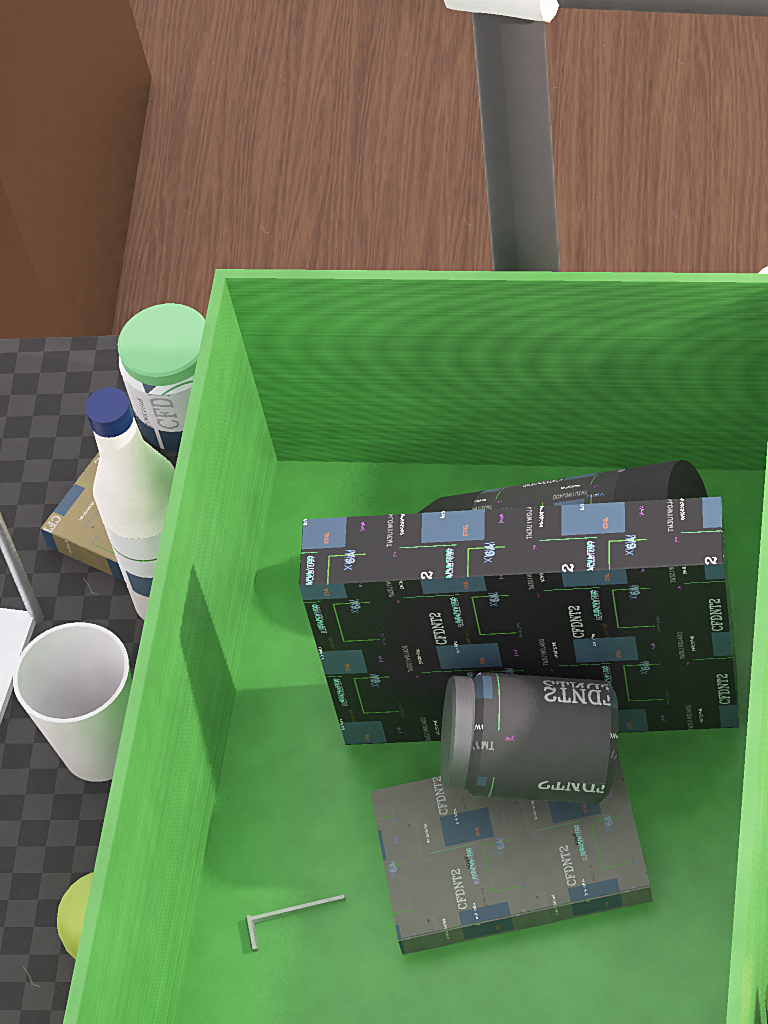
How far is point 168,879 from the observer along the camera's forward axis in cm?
206.2

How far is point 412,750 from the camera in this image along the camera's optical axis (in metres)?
2.187

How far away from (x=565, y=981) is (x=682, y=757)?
18.7 centimetres

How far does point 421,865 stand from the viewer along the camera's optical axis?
2109mm

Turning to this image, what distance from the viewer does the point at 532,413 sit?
7.419 ft

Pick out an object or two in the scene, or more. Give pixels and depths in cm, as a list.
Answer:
- hex key [284,912]: 212.2 cm
- jar [529,737]: 205.3 cm

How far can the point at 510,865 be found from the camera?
82.64 inches

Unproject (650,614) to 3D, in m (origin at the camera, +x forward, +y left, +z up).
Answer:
(2.048, -0.175, -0.067)

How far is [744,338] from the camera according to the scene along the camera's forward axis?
2159mm

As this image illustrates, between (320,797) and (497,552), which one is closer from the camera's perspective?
(497,552)

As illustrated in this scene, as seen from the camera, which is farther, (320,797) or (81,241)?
(81,241)

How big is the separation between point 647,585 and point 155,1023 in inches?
16.91

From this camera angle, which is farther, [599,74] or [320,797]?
[599,74]

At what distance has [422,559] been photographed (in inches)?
79.98

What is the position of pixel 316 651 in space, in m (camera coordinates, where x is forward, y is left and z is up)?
(2.247, 0.049, -0.100)

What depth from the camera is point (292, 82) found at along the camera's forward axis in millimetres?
3801

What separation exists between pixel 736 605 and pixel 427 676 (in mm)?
246

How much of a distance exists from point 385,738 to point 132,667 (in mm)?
204
